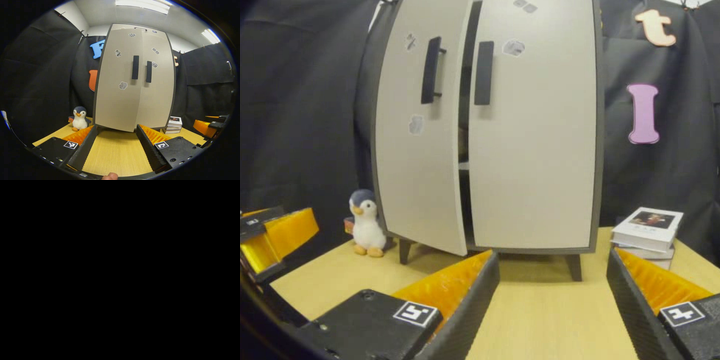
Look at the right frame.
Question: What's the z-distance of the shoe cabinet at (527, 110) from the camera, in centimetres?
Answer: Around 41.2 centimetres.

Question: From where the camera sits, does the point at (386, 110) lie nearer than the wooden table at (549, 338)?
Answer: Nope

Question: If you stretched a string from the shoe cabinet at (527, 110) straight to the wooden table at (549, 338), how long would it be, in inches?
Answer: Around 18.9 inches.

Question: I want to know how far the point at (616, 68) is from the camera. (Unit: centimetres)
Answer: 76.7 centimetres or so.

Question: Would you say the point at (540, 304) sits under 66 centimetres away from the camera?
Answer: Yep

